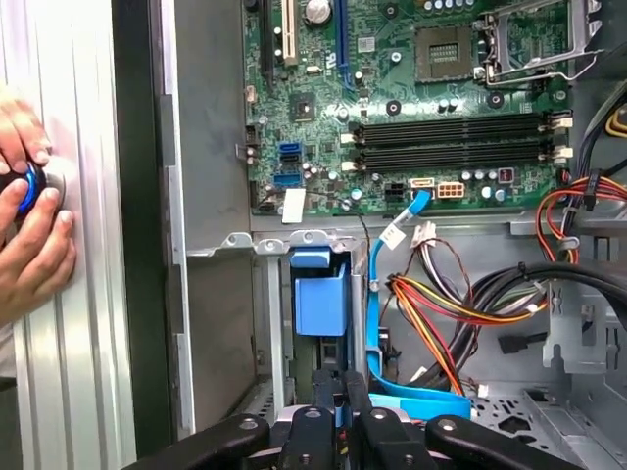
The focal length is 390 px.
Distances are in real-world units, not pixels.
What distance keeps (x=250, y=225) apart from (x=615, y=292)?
0.25m

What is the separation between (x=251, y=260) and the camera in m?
0.34

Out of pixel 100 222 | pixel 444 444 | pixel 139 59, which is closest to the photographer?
pixel 444 444

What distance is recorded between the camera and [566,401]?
0.29 m

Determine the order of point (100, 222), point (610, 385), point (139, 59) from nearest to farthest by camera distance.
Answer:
point (139, 59) → point (610, 385) → point (100, 222)

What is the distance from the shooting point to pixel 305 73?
311 millimetres

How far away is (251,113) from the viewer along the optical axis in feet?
1.05

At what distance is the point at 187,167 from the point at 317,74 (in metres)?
0.14

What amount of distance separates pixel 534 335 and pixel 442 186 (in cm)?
13.9

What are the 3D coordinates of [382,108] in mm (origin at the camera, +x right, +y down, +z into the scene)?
(54, -103, 302)

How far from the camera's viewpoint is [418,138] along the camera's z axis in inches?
11.53

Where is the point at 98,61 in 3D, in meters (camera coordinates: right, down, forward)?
(-0.204, -0.170, 0.364)

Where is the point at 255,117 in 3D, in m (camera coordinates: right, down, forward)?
(-0.048, -0.101, 0.320)

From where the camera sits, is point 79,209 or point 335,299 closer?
point 335,299

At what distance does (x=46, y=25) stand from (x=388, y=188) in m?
0.37

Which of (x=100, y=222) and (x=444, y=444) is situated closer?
(x=444, y=444)

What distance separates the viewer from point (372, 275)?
0.26 metres

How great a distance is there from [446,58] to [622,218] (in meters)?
0.17

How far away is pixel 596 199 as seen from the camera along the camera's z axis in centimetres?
24.6

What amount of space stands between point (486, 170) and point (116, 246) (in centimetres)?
33.5

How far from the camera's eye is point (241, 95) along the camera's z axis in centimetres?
31.7

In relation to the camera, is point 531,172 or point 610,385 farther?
point 531,172

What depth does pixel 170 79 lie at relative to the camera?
0.17 metres
